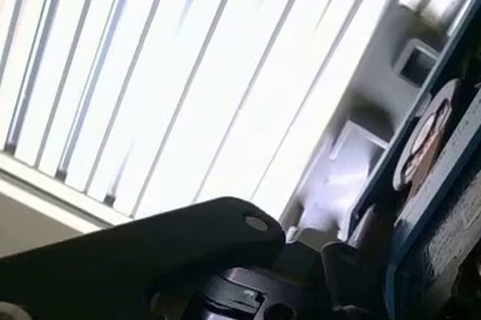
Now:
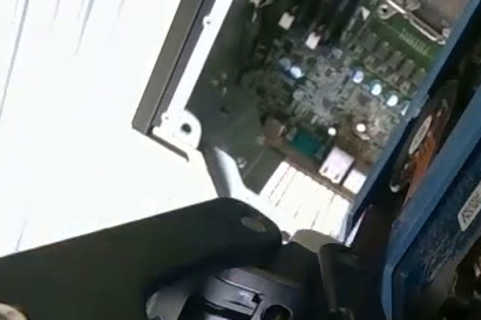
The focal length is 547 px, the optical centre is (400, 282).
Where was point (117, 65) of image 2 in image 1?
out of view
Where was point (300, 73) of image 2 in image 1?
out of view
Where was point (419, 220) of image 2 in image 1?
moved
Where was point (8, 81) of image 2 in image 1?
out of view
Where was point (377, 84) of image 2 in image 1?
out of view
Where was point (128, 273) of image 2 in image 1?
on the gripper
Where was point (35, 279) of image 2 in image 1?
on the gripper
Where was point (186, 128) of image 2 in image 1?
out of view
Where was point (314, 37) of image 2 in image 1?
out of view
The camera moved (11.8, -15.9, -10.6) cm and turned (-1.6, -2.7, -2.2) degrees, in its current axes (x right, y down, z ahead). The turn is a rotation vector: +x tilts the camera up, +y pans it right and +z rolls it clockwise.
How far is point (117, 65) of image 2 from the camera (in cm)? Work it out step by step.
Match in image 1: out of view, so can't triangulate
Depth ≈ 41.7 cm
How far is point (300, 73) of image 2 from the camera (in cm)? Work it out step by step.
Match in image 1: out of view, so can't triangulate
Depth ≈ 38.9 cm
